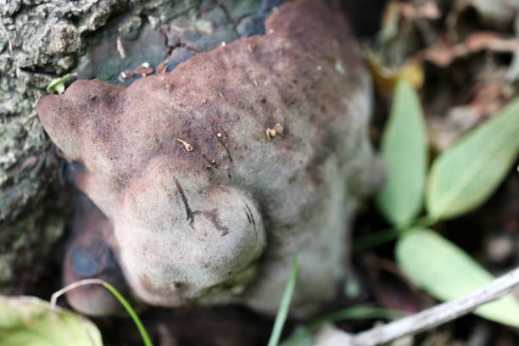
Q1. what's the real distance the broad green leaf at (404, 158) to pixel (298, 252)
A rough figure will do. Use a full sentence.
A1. Taking depth into account, the broad green leaf at (404, 158) and pixel (298, 252) are 6 centimeters apart.

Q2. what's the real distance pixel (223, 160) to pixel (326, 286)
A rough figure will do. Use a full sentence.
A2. Taking depth into account, pixel (223, 160) and pixel (326, 286) are 7 centimeters apart.

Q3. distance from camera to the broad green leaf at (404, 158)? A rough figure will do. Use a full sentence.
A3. In this image, the depth of the broad green leaf at (404, 158) is roughly 25 centimeters.

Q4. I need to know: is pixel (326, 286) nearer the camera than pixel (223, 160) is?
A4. Nope

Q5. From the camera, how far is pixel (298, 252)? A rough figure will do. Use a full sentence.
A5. Looking through the camera, pixel (298, 252) is about 22 centimeters away.

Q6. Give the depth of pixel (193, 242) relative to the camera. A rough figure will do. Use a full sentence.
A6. The distance from the camera to pixel (193, 242) is 19 centimeters.

